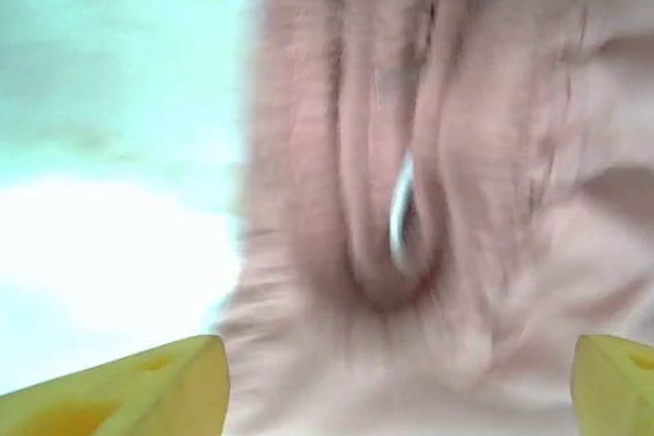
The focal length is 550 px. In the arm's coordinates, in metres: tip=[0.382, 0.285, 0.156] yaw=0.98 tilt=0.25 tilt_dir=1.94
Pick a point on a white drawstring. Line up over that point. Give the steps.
White drawstring: at (401, 195)
Spot straight below the gripper: (350, 165)
Error right in the picture ≈ 0.021 m
Error up in the picture ≈ -0.013 m
Picture right, in the arm's axes = (cos(yaw), sin(yaw)) = (cos(0.98), sin(0.98)) = (0.557, 0.830)
Picture up, in the arm's axes = (-sin(yaw), cos(yaw)) = (-0.830, 0.557)
Move = error right × picture right + error up × picture up = 0.021 × (0.557, 0.830) + (-0.013) × (-0.830, 0.557) = (0.022, 0.010) m
Target = tip + move = (0.382, 0.285) + (0.022, 0.010) = (0.404, 0.295) m
Length of the move = √(0.022² + 0.010²) = 0.024 m
Already lined up (within 0.02 m)? 0.024 ≥ 0.02, so no
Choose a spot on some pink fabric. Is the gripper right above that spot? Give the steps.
Pink fabric: at (583, 17)
Spot straight below the gripper: (350, 165)
Error right in the picture ≈ 0.089 m
Error up in the picture ≈ 0.057 m
Picture right, in the arm's axes = (cos(yaw), sin(yaw)) = (cos(0.98), sin(0.98)) = (0.557, 0.830)
Picture up, in the arm's axes = (-sin(yaw), cos(yaw)) = (-0.830, 0.557)
Move = error right × picture right + error up × picture up = 0.089 × (0.557, 0.830) + 0.057 × (-0.830, 0.557) = (0.002, 0.106) m
Target = tip + move = (0.382, 0.285) + (0.002, 0.106) = (0.384, 0.391) m
Length of the move = √(0.002² + 0.106²) = 0.106 m
Lined up (within 0.02 m)? 0.106 ≥ 0.02, so no
